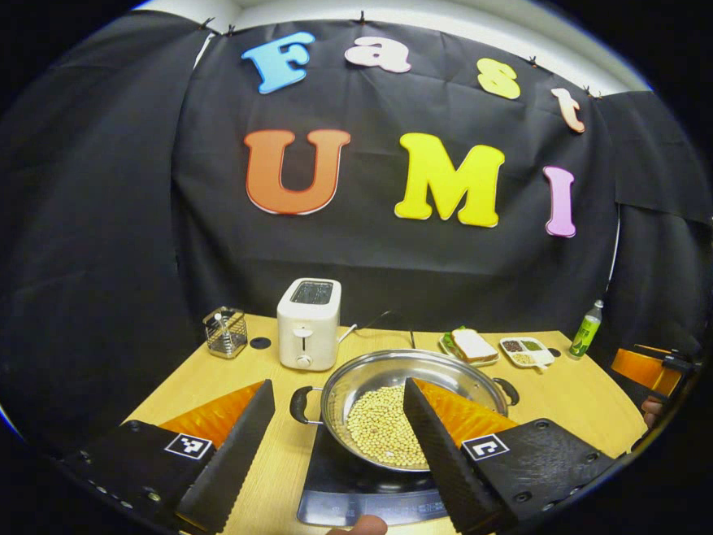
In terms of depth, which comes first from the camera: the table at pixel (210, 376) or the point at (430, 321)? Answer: The table at pixel (210, 376) is closer to the camera.
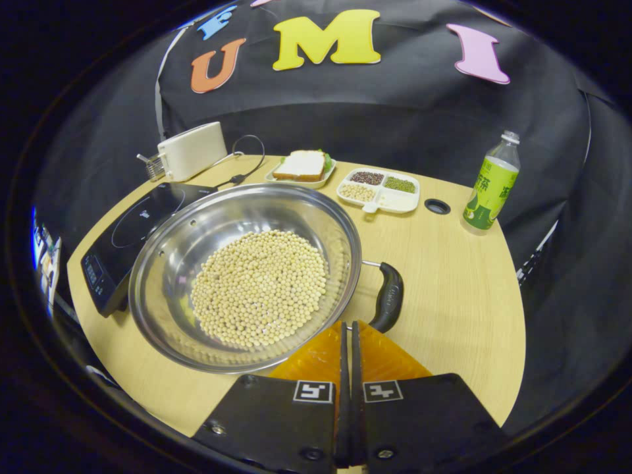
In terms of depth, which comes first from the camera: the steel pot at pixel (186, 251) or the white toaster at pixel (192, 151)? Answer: The steel pot is closer to the camera.
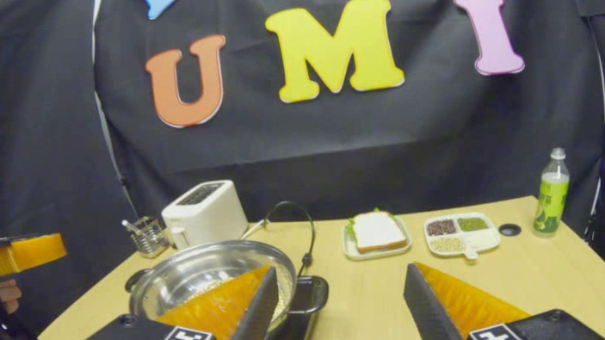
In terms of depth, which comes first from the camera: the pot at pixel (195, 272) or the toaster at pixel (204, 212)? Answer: The pot is closer to the camera.
